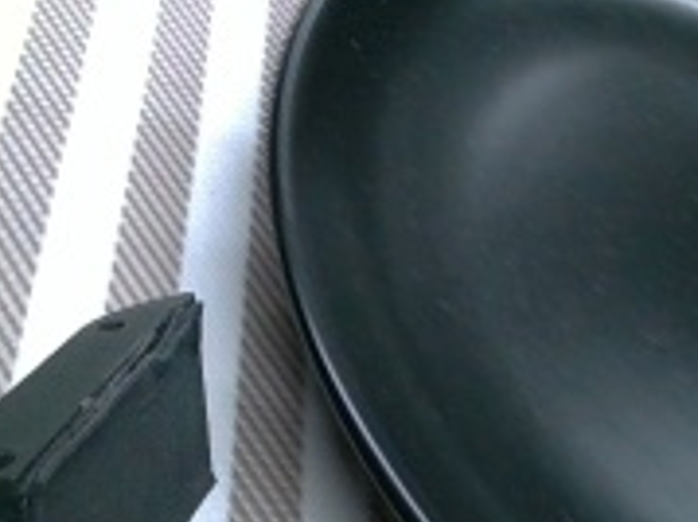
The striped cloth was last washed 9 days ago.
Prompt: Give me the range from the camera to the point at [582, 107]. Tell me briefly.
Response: 19.9cm.

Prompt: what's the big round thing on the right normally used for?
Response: It looks like a plate or shallow dish, normally used for serving food.

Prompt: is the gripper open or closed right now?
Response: Can't tell, since only one dark finger-like part shows at the lower left.

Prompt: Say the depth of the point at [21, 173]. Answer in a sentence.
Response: The camera is 15.6cm from the point at [21, 173].

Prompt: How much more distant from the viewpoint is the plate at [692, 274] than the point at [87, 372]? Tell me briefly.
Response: 10.0cm, approximately.

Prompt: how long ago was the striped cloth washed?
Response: 9 days ago

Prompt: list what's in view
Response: black plate, striped cloth, dark gripper finger

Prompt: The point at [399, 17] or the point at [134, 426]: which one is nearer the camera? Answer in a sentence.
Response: It's the point at [134, 426].

